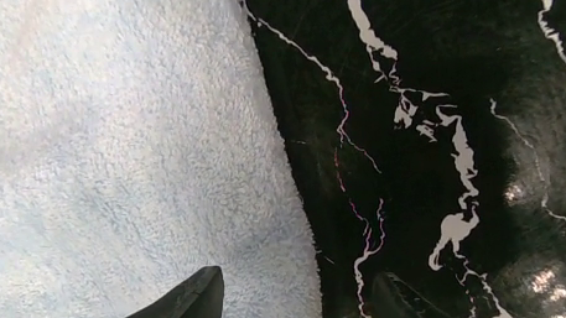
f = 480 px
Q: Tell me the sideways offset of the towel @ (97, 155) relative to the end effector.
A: 2.6 in to the left
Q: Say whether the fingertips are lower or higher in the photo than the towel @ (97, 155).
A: lower
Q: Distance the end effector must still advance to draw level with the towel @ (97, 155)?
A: about 1.5 in
